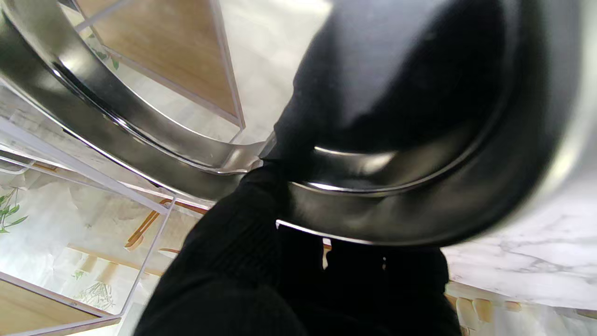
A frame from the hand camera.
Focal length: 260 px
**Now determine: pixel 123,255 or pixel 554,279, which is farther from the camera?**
pixel 123,255

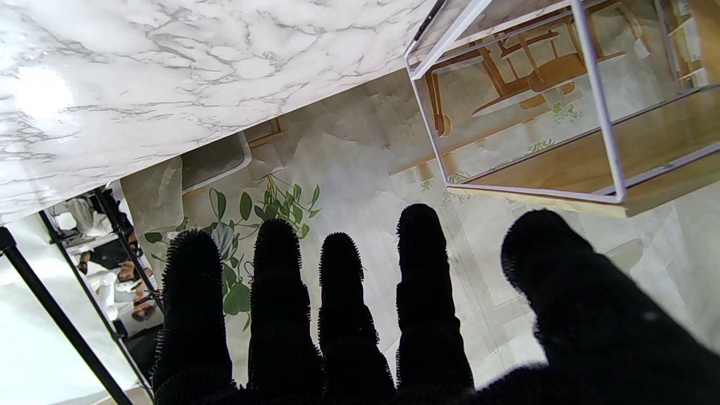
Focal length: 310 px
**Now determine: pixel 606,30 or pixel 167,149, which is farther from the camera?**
pixel 606,30

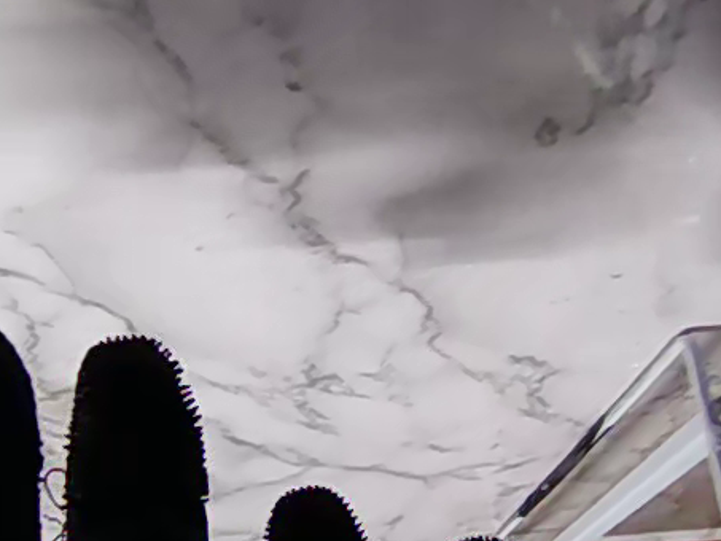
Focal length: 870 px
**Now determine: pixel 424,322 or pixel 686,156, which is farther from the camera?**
pixel 424,322

